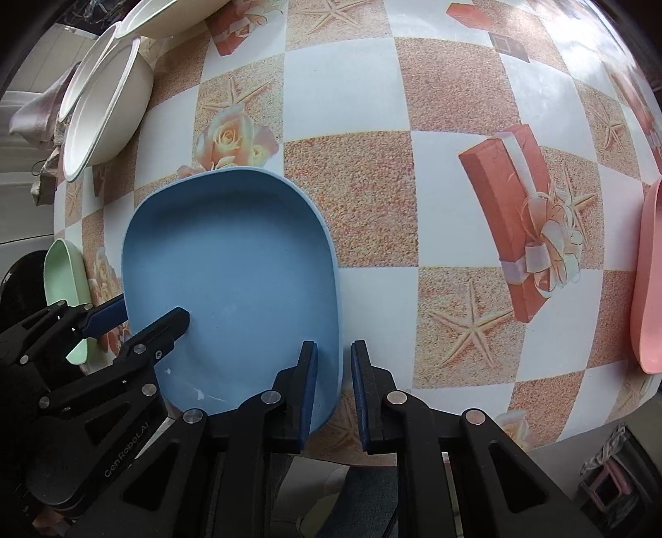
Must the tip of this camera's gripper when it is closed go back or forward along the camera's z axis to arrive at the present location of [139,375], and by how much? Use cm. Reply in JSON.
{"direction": "back", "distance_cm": 3.3}

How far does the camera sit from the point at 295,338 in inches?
5.66

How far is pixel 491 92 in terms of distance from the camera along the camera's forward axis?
0.348 feet

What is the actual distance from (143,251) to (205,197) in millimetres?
65

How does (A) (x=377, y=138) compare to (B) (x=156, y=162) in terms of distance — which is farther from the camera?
(B) (x=156, y=162)

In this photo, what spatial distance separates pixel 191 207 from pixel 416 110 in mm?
150

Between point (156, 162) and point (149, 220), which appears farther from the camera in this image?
point (156, 162)

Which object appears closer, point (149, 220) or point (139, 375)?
point (139, 375)

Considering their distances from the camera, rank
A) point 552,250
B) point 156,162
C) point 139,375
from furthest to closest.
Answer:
point 156,162 > point 552,250 > point 139,375

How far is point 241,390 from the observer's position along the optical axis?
158 mm

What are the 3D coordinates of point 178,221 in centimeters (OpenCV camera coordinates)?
(-10.2, -4.0, 14.3)

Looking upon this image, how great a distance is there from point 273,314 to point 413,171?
116 millimetres

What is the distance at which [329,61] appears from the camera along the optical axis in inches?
4.85

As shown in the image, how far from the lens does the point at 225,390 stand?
0.521ft

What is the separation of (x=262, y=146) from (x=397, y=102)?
0.294ft

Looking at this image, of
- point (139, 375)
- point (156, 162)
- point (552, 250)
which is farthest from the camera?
point (156, 162)

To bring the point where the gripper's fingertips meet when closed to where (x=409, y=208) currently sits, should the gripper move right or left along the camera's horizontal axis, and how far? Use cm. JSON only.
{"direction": "right", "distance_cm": 4.2}

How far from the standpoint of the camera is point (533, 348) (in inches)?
5.17

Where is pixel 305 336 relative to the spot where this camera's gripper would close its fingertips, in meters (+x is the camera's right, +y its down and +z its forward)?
(-0.017, -0.006, 0.011)

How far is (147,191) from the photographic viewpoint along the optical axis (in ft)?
0.56

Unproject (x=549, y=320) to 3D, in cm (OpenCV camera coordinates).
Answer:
(14.7, 2.6, 12.5)

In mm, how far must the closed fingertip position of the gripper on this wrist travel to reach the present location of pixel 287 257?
57

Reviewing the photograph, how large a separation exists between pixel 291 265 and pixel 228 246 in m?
0.04

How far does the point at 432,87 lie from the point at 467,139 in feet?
0.13

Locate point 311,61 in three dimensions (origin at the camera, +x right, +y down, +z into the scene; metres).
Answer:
(-0.015, -0.149, 0.125)

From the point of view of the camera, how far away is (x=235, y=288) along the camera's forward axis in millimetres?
150

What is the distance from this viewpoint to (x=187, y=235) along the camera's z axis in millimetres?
148
